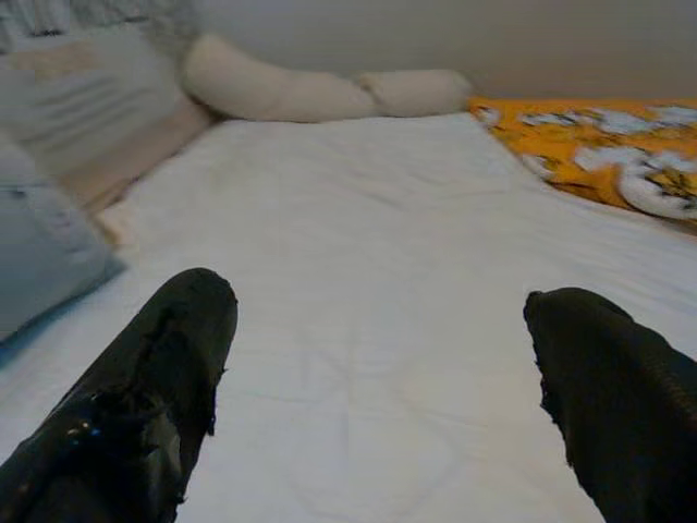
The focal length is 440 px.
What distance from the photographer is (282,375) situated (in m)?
0.38

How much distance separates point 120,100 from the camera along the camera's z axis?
0.83m

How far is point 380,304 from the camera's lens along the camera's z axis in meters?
0.46

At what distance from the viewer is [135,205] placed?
700mm

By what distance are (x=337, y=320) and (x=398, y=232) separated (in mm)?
206

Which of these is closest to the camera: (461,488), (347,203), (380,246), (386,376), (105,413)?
(105,413)

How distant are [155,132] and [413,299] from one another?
0.71 metres

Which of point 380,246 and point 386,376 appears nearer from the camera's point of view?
point 386,376

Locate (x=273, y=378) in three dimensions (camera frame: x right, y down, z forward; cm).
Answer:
(-6.1, 10.0, 37.4)

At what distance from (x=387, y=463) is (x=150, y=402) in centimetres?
27.8

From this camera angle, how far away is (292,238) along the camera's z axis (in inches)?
23.41

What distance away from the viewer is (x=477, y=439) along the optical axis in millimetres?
320

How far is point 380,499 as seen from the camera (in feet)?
0.93

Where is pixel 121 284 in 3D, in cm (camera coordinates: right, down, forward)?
(-25.3, 2.8, 49.9)

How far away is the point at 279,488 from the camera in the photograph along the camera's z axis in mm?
292

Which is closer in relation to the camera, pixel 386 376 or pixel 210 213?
pixel 386 376

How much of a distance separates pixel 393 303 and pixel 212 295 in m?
0.38

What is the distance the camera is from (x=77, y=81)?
731mm

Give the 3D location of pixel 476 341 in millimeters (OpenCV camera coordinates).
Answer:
(121, 76, 410)

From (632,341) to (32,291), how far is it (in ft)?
1.58

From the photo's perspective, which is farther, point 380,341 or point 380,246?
point 380,246

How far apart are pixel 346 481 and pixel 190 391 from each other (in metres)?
0.26

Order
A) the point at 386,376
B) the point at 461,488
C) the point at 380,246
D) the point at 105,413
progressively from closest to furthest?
the point at 105,413 < the point at 461,488 < the point at 386,376 < the point at 380,246
